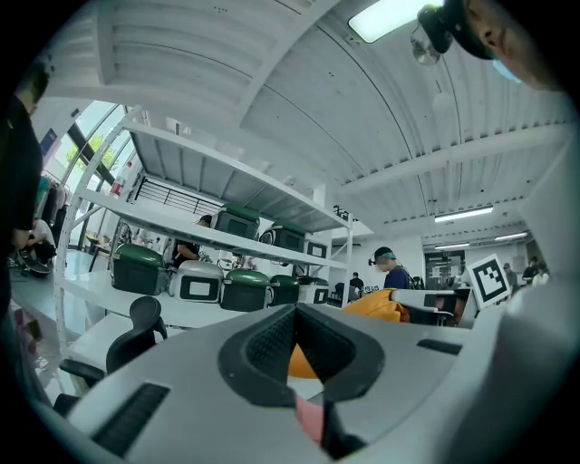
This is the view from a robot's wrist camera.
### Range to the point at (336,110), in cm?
105.5 cm

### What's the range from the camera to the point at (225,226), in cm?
77.6 cm

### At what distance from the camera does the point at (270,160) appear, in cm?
158.8 cm

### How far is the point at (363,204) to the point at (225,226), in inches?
104.9 in

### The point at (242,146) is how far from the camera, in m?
1.391 m

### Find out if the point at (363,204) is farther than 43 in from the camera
yes

